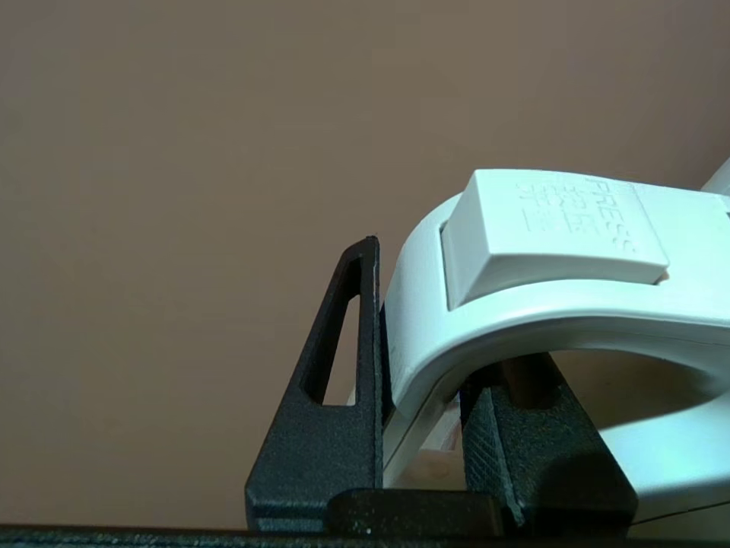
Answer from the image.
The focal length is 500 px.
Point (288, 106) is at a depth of 0.331 m.
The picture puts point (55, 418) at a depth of 0.376 m.
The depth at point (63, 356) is 0.357 m.
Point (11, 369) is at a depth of 0.348 m.
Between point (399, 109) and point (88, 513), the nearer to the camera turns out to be point (399, 109).
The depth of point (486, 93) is 0.375 m.
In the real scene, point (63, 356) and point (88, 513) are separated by 0.166 m, point to point.
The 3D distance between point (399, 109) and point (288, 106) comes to 0.081 m.
